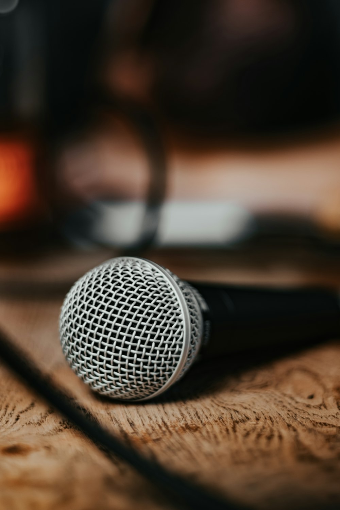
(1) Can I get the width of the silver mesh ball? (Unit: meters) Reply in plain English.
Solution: The silver mesh ball: about 0.050 m.
